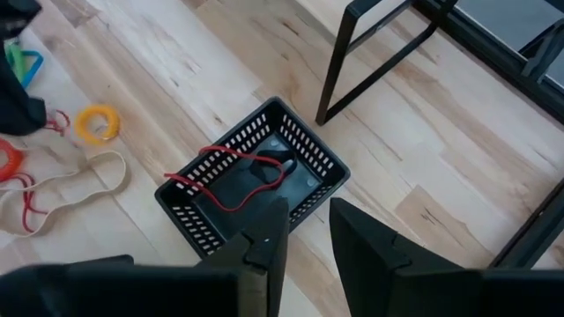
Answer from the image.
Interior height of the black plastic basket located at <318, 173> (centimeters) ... 5.2cm
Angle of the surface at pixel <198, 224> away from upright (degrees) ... 13 deg
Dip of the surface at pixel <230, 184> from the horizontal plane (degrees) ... 1 deg
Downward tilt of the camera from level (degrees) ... 75 deg
